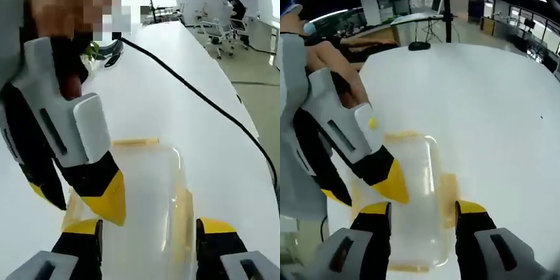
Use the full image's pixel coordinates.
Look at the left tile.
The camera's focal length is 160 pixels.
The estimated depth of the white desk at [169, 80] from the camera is 377 mm.
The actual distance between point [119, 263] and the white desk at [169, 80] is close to 399 mm.
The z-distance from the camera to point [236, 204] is 157 mm.
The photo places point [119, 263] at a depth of 150 mm.
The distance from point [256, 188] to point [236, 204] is 39 mm.
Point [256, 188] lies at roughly 158 mm from the camera.
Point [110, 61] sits 592 mm from the camera.
